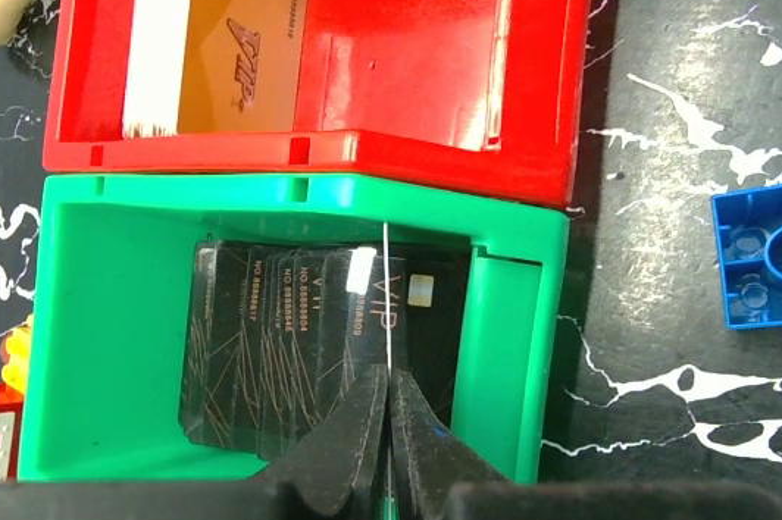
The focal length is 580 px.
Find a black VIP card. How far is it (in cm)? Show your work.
Position in the image: (219, 271)
Opposite edges: (203, 443), (223, 241)
Apparent size = √((223 − 203)² + (443 − 241)²) = 203 px
Physical size ≈ 9.0 cm
Depth = focal length × physical size ÷ apparent size = 580 × 9.0 ÷ 203 = 25.7 cm
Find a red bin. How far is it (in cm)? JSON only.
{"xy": [444, 58], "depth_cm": 21.5}
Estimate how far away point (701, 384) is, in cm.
17.2
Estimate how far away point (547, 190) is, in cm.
16.1
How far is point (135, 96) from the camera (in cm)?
21.8
